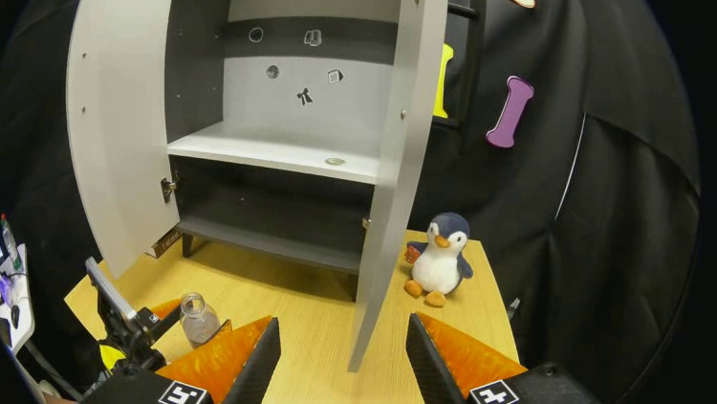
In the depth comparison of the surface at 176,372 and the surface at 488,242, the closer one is the surface at 176,372.
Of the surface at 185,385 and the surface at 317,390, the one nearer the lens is the surface at 185,385.
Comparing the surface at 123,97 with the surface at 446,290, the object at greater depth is the surface at 446,290.
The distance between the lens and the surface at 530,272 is 1.049 metres.
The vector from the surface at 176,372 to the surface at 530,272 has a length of 1.302 metres.
